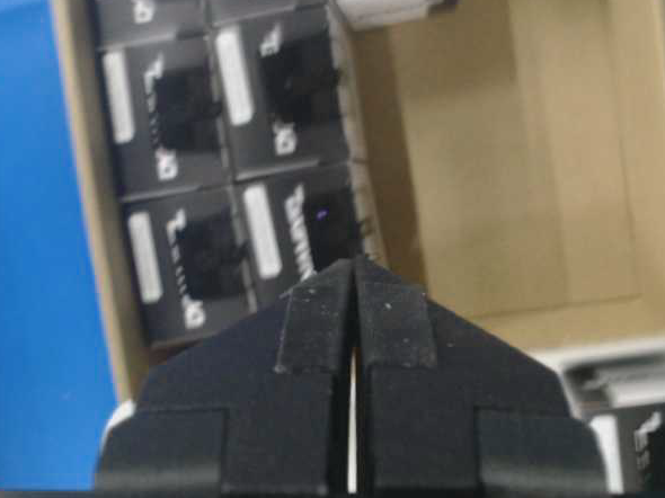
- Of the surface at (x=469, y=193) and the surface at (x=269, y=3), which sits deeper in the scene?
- The surface at (x=469, y=193).
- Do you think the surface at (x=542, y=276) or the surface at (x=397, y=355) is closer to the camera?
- The surface at (x=397, y=355).
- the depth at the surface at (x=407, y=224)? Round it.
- Approx. 13 inches.
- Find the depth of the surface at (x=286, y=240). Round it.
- Approx. 11 inches.
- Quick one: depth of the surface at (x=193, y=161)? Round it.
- Approx. 12 inches.
